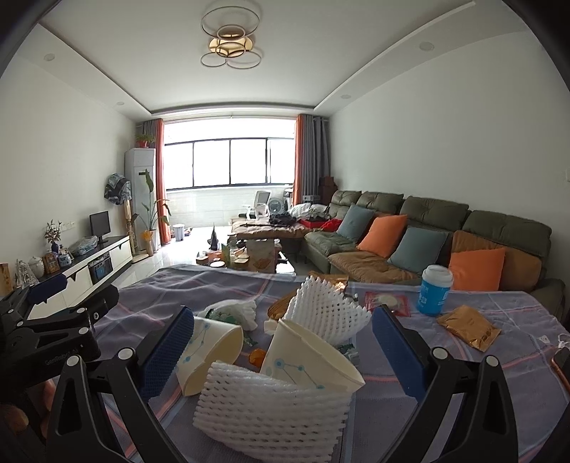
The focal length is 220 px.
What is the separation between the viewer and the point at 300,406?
0.115m

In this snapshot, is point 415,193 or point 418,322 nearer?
point 418,322

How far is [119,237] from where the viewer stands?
229.6 cm

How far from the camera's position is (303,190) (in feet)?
12.059

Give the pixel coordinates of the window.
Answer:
[230,162]

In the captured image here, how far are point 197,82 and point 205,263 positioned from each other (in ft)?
7.941

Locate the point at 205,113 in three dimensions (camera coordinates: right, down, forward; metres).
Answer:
(-1.305, -2.260, 3.094)

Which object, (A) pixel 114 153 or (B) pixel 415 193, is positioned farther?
(A) pixel 114 153

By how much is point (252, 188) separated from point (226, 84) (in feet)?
8.722

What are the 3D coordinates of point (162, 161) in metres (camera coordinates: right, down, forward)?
(-2.034, -1.431, 3.140)

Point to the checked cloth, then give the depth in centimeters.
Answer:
(383, 409), 14.8 centimeters

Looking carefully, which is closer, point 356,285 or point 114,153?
point 356,285

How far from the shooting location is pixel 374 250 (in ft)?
5.519

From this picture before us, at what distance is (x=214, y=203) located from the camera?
183.32 inches

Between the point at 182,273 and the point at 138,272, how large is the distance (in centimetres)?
237.0

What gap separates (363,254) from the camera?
1.669 m

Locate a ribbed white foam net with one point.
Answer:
(271, 406)

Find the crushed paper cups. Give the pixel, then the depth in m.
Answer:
(210, 351), 0.180 m

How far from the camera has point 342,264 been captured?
1514 mm

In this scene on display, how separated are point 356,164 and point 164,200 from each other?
306.6 cm

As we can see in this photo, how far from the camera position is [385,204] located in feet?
6.413
